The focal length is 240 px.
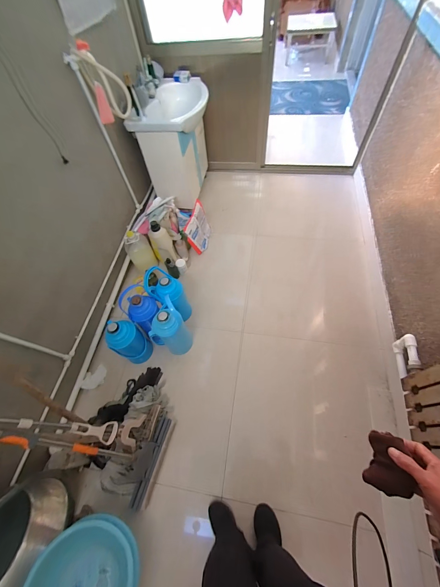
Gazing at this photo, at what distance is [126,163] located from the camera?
4.992 feet

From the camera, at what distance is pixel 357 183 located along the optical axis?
1896 mm

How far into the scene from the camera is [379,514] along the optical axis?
39.41 inches

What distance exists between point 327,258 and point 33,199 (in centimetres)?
237.5

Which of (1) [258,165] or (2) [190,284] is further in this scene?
(1) [258,165]

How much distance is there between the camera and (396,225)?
1342 mm

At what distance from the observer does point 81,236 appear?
1355 mm

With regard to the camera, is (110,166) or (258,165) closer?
(110,166)

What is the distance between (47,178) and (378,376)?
1886mm

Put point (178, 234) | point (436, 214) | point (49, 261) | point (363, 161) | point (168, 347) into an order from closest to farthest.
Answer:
point (436, 214), point (49, 261), point (168, 347), point (178, 234), point (363, 161)

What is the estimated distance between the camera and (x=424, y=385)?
892mm

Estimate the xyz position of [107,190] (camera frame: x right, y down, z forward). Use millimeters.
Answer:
(-676, -621, 1470)

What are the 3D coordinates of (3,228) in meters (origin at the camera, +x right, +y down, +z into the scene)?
(-0.864, -0.260, 0.973)

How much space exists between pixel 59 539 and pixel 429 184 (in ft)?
6.834

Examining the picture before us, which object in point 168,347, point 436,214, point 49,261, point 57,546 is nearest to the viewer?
point 57,546

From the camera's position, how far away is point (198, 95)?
147.7 cm

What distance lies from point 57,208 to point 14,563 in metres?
1.461

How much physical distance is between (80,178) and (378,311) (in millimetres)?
1784

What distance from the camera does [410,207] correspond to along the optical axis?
1242 millimetres

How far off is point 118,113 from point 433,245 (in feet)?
5.285

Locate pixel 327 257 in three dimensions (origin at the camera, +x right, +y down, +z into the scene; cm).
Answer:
(108.3, -36.7, 247.1)

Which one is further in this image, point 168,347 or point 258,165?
point 258,165

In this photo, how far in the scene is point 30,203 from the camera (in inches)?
42.70
